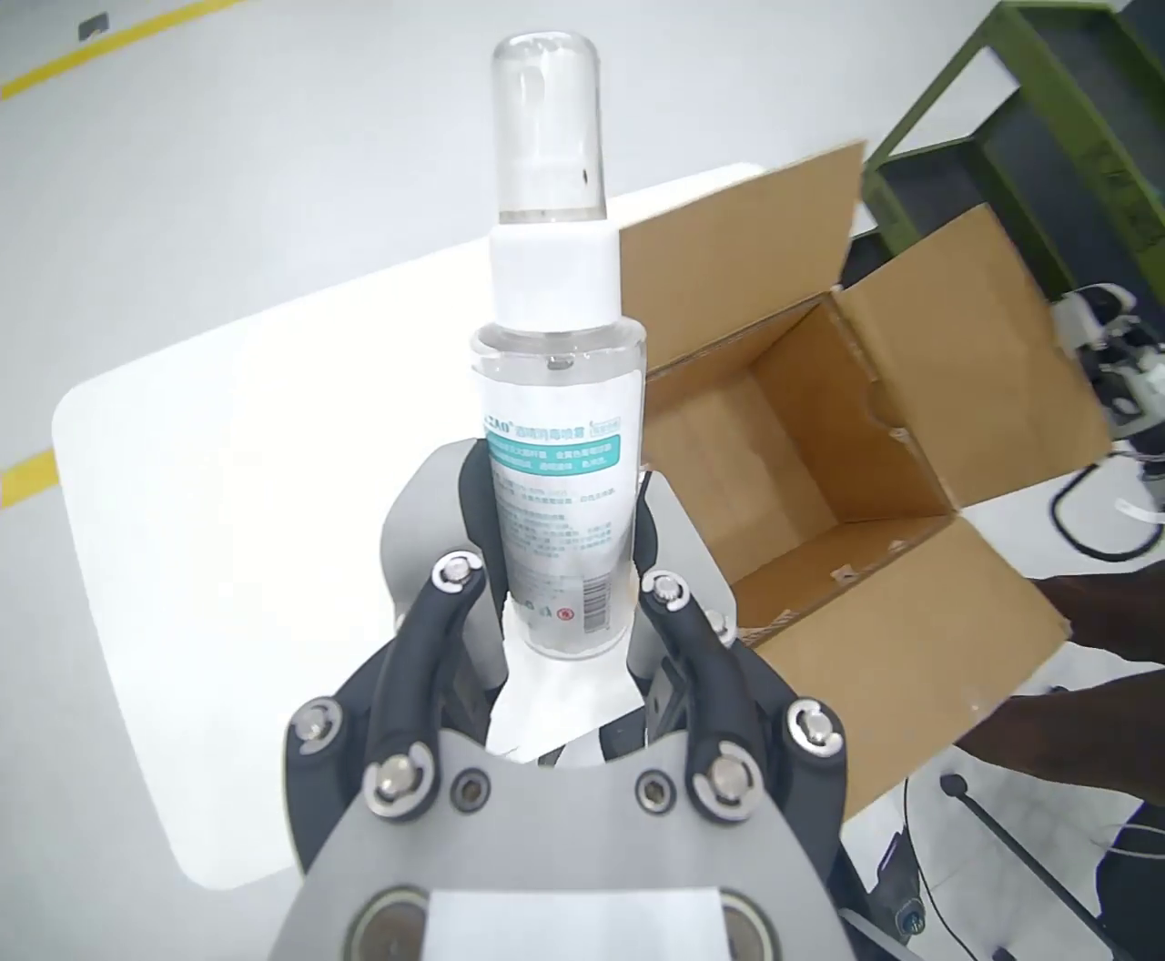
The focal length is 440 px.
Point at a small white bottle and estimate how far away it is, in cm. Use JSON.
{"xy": [560, 365], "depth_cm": 8.9}
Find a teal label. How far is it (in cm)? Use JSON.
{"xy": [531, 459], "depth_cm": 10.0}
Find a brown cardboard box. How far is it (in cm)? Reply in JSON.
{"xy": [823, 435], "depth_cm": 48.3}
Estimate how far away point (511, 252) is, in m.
0.085
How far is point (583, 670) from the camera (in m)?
0.479
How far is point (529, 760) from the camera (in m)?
0.458
